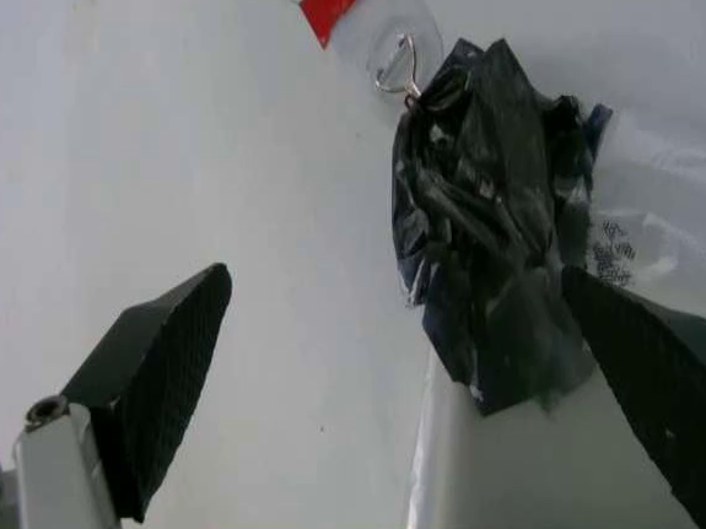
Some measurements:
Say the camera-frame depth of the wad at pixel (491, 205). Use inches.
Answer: 5.5 in
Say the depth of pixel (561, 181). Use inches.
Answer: 5.0 in
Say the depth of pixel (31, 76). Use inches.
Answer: 14.9 in
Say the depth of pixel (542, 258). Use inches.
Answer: 5.3 in
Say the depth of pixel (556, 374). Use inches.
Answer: 5.8 in
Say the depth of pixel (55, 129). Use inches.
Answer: 14.3 in
